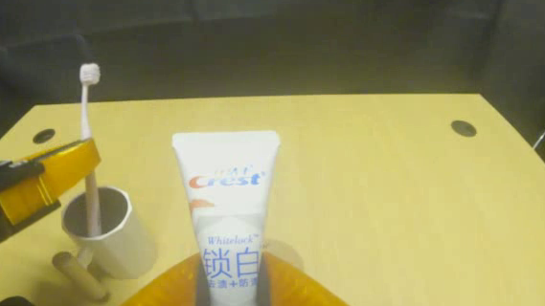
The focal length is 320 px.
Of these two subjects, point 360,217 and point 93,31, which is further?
point 93,31

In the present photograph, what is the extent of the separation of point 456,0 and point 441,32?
8.8 centimetres

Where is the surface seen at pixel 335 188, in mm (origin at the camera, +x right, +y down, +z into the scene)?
(87, 56, 414)

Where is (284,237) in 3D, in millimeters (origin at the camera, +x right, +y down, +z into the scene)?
(16, 112, 346)

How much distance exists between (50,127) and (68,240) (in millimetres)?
377

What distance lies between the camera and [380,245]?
331 mm

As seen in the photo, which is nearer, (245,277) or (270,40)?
(245,277)

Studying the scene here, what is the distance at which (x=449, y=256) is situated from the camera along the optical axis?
0.306 meters

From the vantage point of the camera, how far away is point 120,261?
25.3cm

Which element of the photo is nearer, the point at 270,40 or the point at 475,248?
the point at 475,248

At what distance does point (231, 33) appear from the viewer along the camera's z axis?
0.573 metres

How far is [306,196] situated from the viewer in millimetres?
405

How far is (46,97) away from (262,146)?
2.772 ft

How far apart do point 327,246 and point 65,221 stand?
0.275 m

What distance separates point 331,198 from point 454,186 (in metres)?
0.192

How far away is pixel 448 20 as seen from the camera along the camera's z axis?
19.86 inches

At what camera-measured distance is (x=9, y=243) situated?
0.966 ft

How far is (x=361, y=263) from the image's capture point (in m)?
0.313

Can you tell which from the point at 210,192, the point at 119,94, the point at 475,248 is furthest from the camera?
the point at 119,94

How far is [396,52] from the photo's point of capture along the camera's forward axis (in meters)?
0.567

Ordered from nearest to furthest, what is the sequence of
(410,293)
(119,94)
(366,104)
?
(410,293) < (366,104) < (119,94)

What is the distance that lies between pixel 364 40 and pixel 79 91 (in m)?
0.700

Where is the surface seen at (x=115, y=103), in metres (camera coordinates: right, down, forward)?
(-0.363, -0.126, 0.639)
